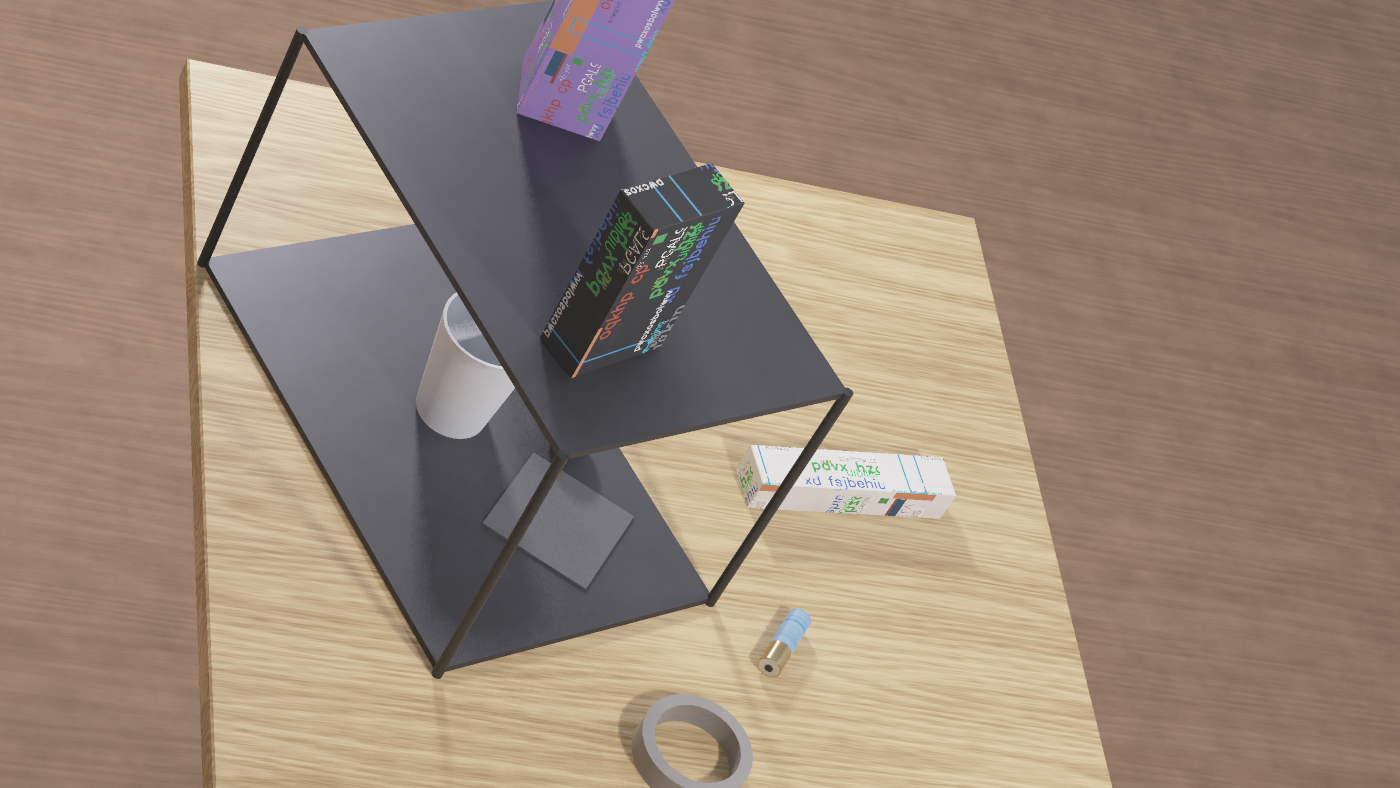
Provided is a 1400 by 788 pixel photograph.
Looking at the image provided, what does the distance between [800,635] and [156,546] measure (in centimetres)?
108.1

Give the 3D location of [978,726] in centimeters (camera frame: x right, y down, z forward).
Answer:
(24.1, 28.8, 285.7)

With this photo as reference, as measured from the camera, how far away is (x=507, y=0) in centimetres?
449.8

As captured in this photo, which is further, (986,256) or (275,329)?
(986,256)

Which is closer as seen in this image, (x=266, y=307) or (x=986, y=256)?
(x=266, y=307)

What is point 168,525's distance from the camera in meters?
3.68

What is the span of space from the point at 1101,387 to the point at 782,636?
1.74 meters

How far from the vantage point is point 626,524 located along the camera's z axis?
9.300 ft

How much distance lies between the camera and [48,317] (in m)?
3.81

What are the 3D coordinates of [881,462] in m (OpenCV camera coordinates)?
(0.163, 0.062, 2.970)

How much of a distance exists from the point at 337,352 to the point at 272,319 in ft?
0.20

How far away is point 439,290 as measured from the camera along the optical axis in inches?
115.42

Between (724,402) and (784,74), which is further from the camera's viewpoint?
(784,74)

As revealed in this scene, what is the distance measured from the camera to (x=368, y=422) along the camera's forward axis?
9.174 ft

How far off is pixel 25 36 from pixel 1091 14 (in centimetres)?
171.2

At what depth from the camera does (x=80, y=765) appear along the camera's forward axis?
3.43 meters

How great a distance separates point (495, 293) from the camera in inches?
100.29
